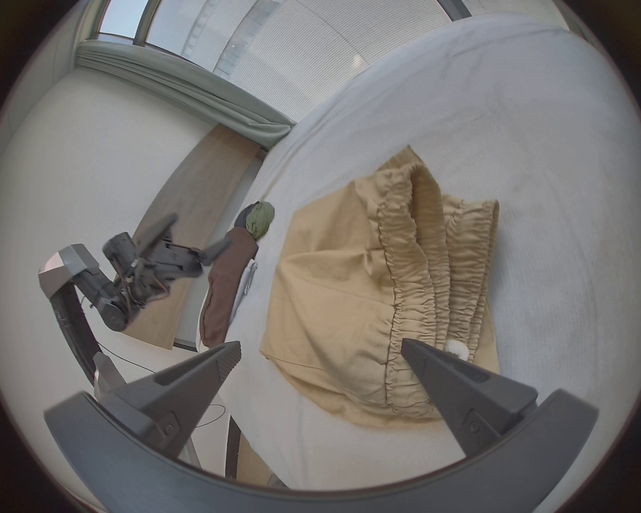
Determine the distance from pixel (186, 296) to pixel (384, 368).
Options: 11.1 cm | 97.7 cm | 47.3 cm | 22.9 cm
97.7 cm
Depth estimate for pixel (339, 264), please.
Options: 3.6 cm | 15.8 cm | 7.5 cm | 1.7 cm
15.8 cm
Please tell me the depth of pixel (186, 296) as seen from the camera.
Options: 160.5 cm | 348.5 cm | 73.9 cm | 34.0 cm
73.9 cm
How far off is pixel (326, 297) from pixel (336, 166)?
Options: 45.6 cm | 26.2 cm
26.2 cm
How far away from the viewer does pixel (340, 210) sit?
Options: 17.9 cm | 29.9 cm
17.9 cm
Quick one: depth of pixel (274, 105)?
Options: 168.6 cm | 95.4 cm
95.4 cm
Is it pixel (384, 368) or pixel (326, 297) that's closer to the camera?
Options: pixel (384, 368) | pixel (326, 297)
pixel (384, 368)
